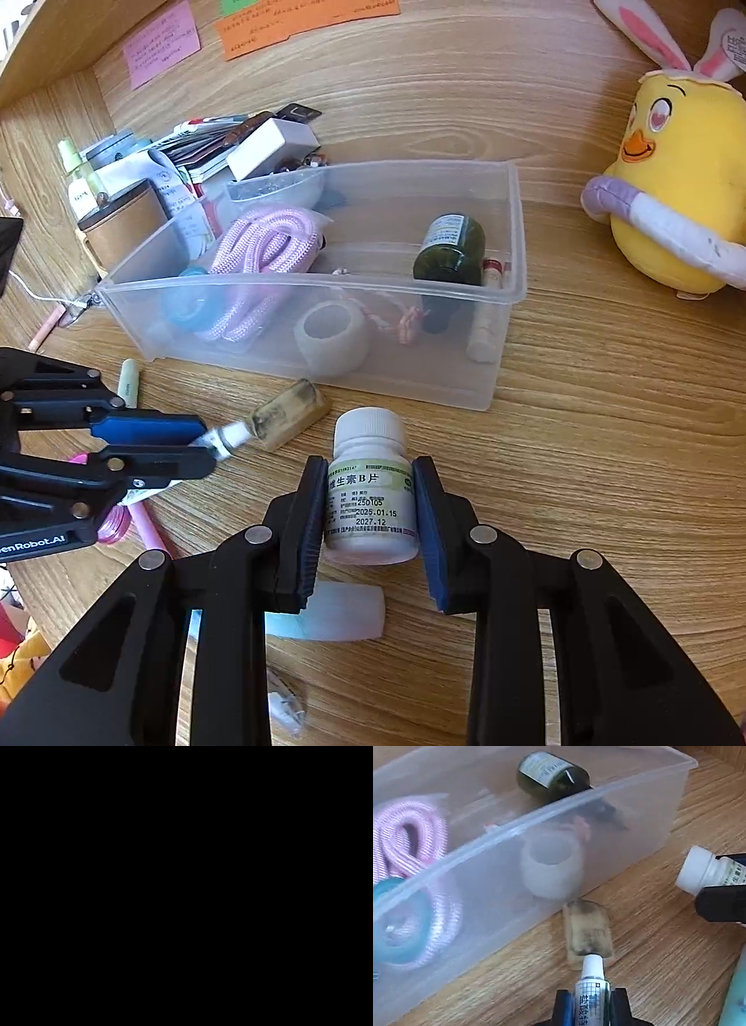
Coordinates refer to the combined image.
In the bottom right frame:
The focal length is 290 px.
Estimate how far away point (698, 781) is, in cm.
28.1
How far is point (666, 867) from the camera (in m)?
0.199
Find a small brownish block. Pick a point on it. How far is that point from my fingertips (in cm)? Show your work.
Where the fingertips would meet: pixel (592, 1001), depth ≈ 13.1 cm
Small brownish block: pixel (586, 935), depth ≈ 15.3 cm
Forward = object depth - fingertip depth = 15.3 - 13.1 = 2.2 cm
Right of the fingertips ≈ -0.3 cm
Down from the fingertips ≈ -3.0 cm
Distance = √(forward² + right² + down²) = √(2.2² + (-0.3)² + (-3.0)²) = 3.7 cm
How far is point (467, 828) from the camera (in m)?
0.217
